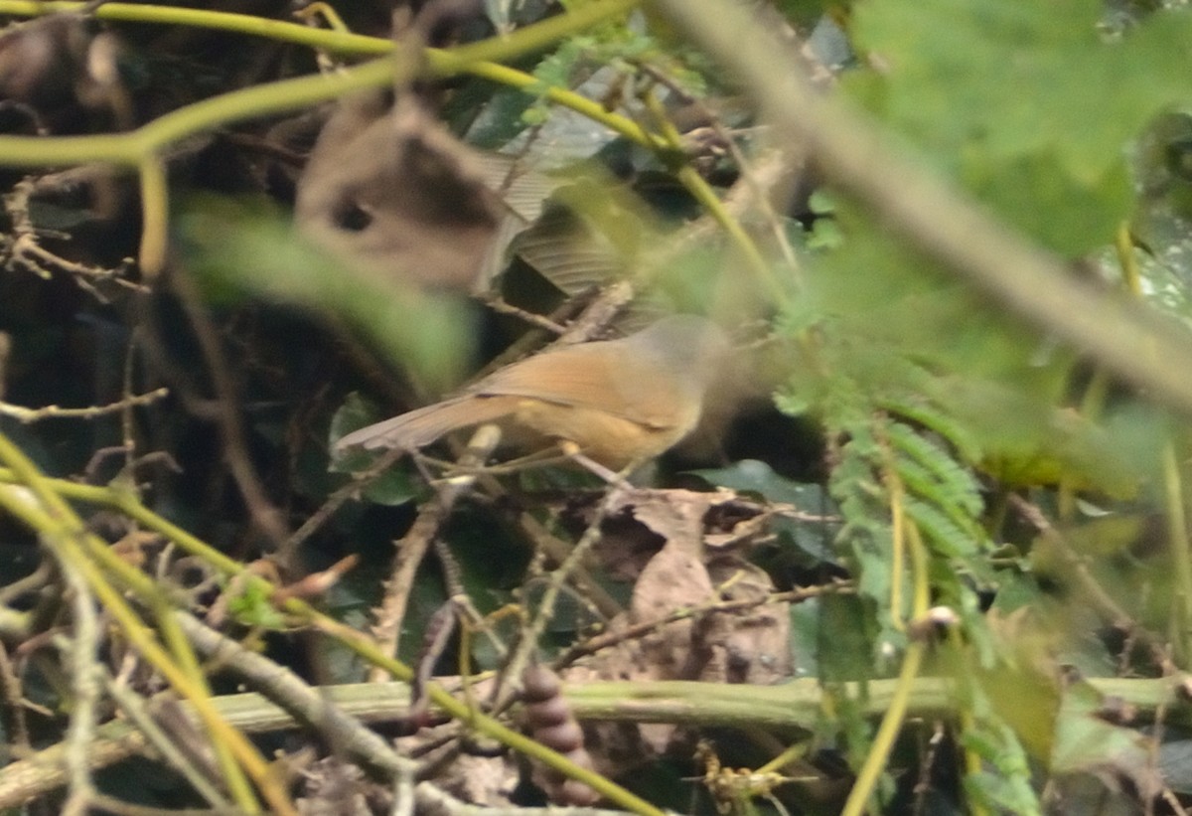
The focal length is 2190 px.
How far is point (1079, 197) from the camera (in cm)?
35.8
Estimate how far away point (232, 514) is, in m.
0.647
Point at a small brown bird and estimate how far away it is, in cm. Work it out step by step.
Position in the image: (582, 394)
Endpoints: (339, 440), (721, 369)
Span in pixels = sqrt((721 - 339)^2 + (440 - 369)^2) = 389 px
Real span ≈ 12.5 cm
Distance = focal length * real span / span in pixels = 2190 * 12.5 / 389 = 70.4 cm
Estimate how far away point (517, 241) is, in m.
0.659
